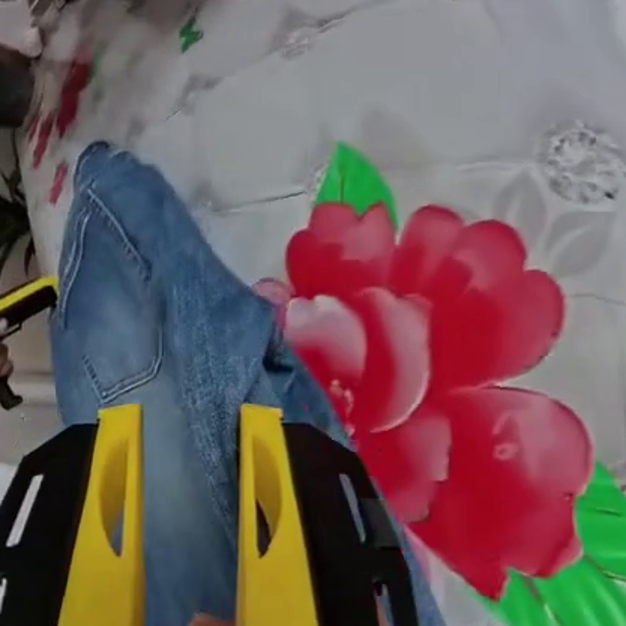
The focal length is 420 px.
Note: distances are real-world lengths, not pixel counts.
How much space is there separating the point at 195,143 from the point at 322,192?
6.16 inches

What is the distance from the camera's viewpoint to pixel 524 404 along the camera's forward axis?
15.7 cm

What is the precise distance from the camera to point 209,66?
34.9 cm

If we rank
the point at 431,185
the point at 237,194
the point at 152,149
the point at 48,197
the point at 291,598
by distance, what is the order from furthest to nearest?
the point at 48,197
the point at 152,149
the point at 237,194
the point at 431,185
the point at 291,598

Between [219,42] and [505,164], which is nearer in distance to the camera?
[505,164]

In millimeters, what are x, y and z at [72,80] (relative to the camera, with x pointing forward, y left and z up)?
(655, 395, 461)

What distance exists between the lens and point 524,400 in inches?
6.19

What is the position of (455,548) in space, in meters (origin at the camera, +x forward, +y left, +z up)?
(0.158, -0.066, -0.091)

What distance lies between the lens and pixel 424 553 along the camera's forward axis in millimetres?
165

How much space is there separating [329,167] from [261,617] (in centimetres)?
22.8

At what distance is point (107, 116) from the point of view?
1.646 feet

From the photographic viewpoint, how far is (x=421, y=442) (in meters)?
0.181

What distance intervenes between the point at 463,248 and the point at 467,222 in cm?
1.2

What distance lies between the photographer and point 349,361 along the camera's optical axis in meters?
0.212

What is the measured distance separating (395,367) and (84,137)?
0.587 metres

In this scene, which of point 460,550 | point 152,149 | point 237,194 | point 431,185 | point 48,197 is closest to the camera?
point 460,550

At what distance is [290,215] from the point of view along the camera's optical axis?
255 millimetres

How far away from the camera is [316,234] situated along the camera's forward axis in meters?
0.240

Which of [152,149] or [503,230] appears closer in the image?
[503,230]

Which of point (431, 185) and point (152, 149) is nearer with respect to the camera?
point (431, 185)

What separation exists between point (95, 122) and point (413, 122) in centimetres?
50.6

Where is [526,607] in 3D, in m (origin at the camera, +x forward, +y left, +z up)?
(0.133, -0.093, -0.103)

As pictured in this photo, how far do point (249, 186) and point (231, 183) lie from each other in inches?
0.87
